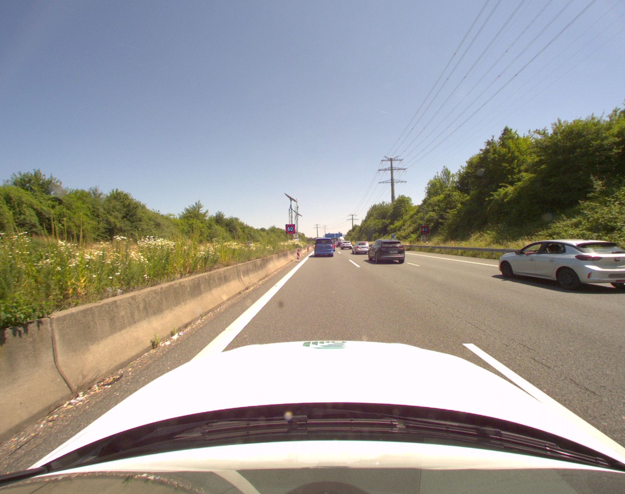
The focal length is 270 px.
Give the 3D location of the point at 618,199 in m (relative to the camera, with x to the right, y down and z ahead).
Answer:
(19.71, -2.98, 16.51)

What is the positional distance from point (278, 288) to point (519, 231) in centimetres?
2478

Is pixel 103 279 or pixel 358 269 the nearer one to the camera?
pixel 103 279

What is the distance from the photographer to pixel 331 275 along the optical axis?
12117mm

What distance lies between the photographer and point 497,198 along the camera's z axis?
27.8 m

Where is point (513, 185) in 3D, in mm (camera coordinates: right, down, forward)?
(22160, -6617, 28530)

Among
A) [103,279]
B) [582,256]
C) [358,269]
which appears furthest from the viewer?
[358,269]

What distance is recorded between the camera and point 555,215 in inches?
868

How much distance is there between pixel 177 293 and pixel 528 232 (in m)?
26.7

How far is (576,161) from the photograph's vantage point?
20.2 m

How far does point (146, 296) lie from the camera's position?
4.21 m

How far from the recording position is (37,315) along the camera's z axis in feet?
8.66

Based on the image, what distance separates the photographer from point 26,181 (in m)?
28.5

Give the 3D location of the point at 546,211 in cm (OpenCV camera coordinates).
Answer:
(2056, -305, 2272)

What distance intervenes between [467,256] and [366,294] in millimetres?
18482

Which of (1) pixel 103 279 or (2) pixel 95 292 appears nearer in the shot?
(2) pixel 95 292

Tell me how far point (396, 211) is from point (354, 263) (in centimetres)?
6387

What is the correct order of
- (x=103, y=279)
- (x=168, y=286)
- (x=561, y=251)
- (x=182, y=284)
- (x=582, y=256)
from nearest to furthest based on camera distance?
(x=103, y=279)
(x=168, y=286)
(x=182, y=284)
(x=582, y=256)
(x=561, y=251)

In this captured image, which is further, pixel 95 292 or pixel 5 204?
pixel 5 204

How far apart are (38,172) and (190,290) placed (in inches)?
1475

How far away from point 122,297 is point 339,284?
673 centimetres

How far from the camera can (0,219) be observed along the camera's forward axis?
22.7 m

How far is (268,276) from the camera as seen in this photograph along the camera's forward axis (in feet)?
39.9
